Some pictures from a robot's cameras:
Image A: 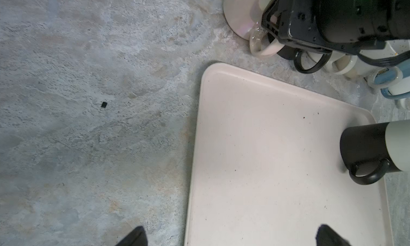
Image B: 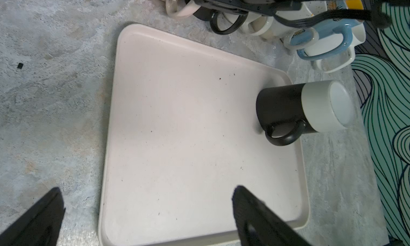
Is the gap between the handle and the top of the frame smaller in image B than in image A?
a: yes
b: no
a

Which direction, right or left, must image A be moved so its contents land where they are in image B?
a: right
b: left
b

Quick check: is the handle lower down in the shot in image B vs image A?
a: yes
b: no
b

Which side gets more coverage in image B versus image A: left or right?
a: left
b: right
b

